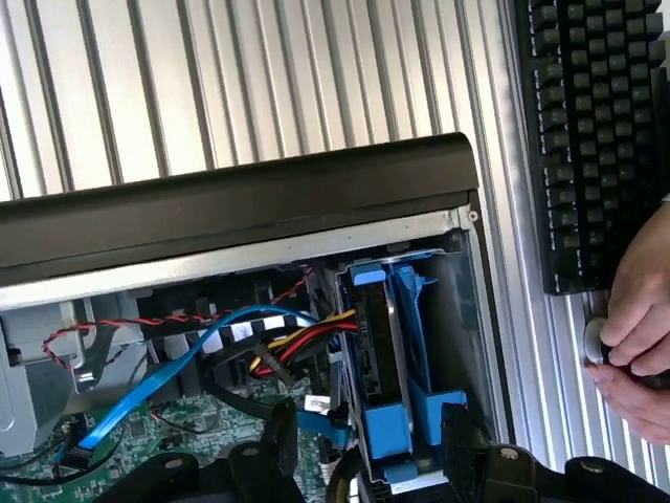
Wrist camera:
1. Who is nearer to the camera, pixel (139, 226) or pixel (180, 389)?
Pixel (139, 226).
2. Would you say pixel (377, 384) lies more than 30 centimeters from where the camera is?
Nope.
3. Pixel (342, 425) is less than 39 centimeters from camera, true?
Yep.
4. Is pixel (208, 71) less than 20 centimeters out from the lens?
Nope.
